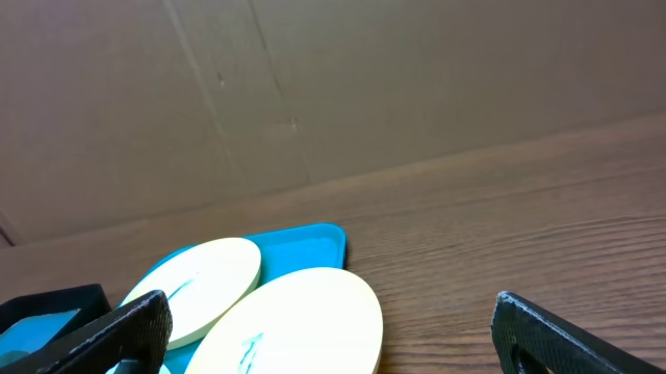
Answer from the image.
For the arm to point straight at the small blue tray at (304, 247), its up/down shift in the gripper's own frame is 0.19 metres down.
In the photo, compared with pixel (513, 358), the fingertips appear higher.
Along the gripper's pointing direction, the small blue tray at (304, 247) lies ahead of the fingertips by 0.31 metres.
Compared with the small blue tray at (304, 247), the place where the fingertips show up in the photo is lower.
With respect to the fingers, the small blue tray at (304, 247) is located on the left.
